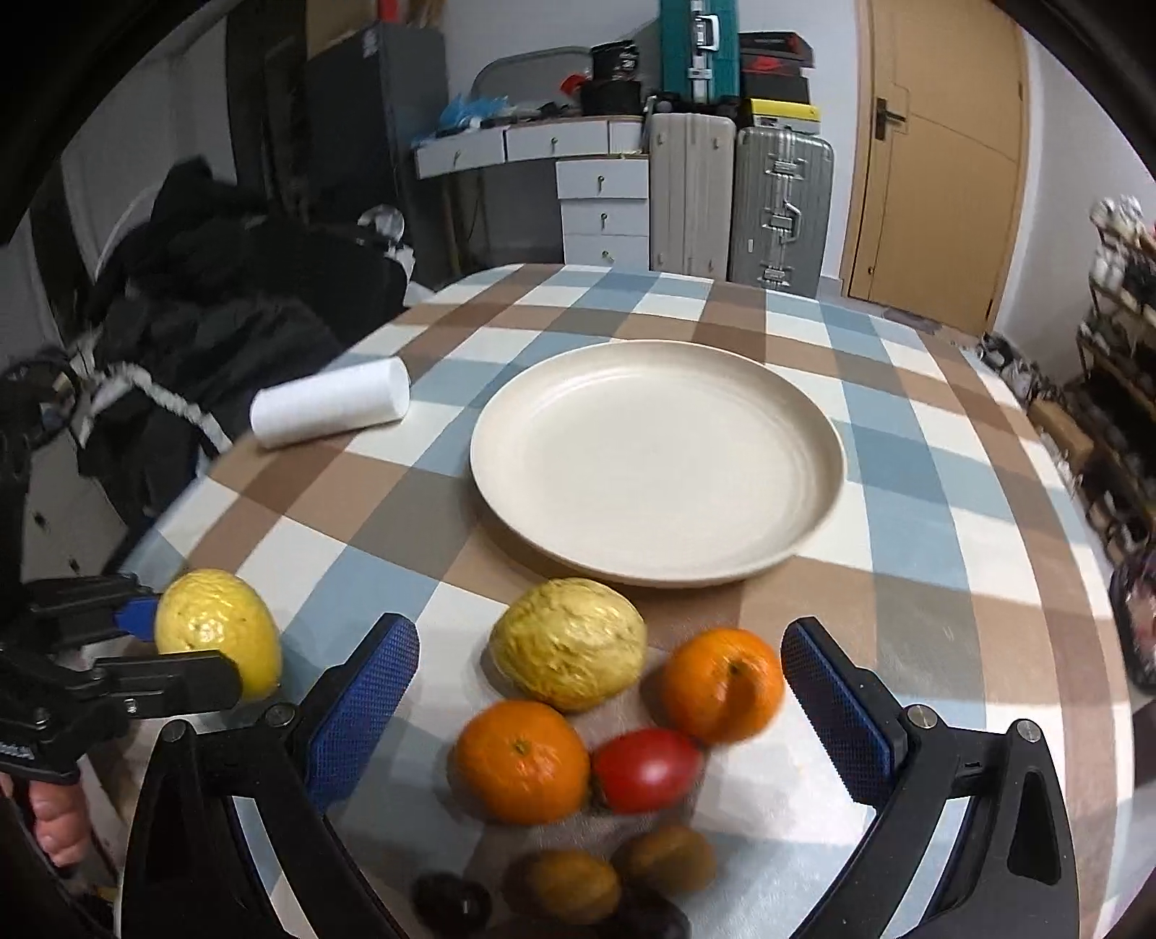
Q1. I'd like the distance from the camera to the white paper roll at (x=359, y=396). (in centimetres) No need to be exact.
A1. 27cm

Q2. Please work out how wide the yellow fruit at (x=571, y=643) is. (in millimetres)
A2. 44mm

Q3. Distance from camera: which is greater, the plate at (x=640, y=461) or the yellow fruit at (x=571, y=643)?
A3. The plate

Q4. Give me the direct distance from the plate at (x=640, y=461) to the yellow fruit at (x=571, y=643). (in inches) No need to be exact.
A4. 5in

